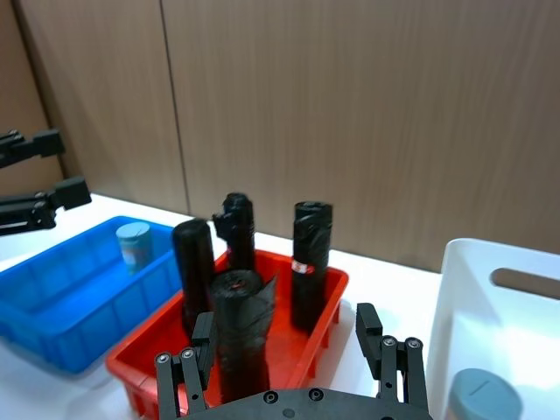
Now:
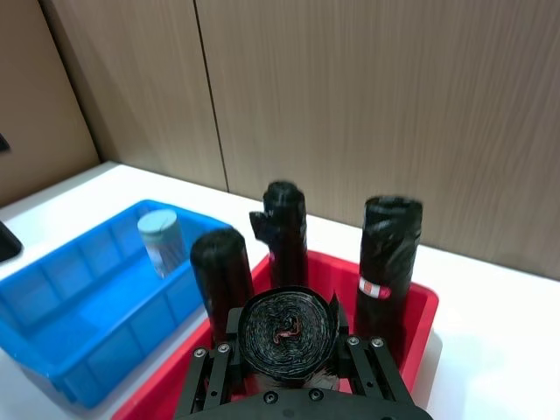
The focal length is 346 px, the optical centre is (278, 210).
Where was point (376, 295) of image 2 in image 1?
[304, 271]
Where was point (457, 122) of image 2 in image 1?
[363, 156]
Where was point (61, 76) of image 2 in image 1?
[39, 112]
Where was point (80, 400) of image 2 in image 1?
[69, 365]
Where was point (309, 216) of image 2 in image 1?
[258, 233]
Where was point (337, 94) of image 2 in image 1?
[279, 135]
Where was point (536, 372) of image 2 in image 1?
[418, 330]
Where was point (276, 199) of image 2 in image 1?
[232, 204]
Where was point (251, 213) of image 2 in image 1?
[213, 215]
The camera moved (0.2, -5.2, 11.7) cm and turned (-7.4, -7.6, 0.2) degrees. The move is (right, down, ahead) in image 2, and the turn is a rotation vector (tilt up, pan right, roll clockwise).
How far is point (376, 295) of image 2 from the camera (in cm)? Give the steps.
Same point in image 1: (304, 271)
Lens distortion: small
Without the rotation = (304, 271) rotated by (7.4, 7.6, -0.2) degrees = (350, 226)
Disparity in y = 226 − 295 = -69 px
Pixels from centre = 226 − 210 = 16 px
Depth = (focal length × move down − pixels from centre × move ahead) ÷ disparity = (346 × (-5.2) − 16 × 11.7) ÷ (-69) = (-1799.2 − 187.2) ÷ (-69) = -1986.4 ÷ (-69) = 28.8 cm
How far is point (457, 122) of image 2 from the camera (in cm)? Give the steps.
Same point in image 1: (363, 156)
Lens distortion: small
Without the rotation = (363, 156) rotated by (7.4, 7.6, -0.2) degrees = (417, 105)
Disparity in x = 417 − 457 = -40 px
Pixels from centre = 417 − 278 = 139 px
Depth = (focal length × move right − pixels from centre × move ahead) ÷ disparity = (346 × 0.2 − 139 × 11.7) ÷ (-40) = (69.2 − 1626.3) ÷ (-40) = -1557.1 ÷ (-40) = 38.9 cm
